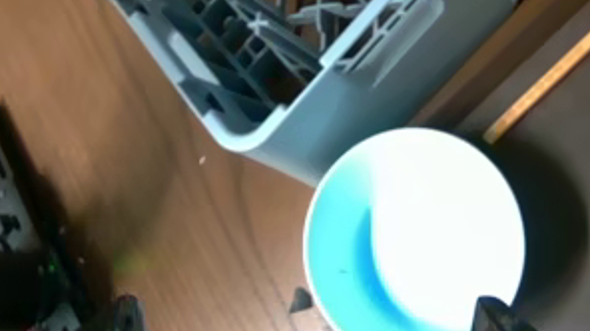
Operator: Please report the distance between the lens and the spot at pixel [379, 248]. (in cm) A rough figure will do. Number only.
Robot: 39
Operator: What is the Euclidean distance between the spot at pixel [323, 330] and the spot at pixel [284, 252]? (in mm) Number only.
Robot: 56
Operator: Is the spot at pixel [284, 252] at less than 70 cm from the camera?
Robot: Yes
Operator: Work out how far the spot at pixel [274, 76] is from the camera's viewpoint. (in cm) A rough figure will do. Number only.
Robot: 44
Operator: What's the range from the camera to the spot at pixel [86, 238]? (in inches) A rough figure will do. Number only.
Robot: 21
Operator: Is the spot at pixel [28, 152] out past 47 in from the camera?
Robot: No
